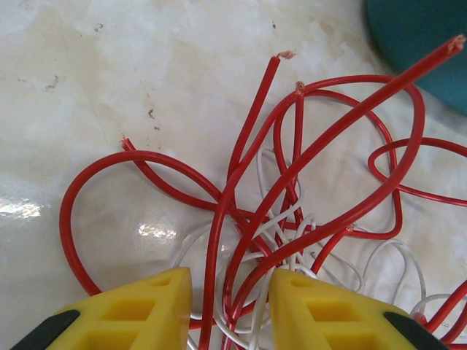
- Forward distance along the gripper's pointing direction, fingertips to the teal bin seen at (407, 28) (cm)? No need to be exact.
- ~10 centimeters
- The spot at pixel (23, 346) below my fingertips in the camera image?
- yes
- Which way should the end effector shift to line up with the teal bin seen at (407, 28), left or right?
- right
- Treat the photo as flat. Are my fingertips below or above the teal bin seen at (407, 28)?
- below
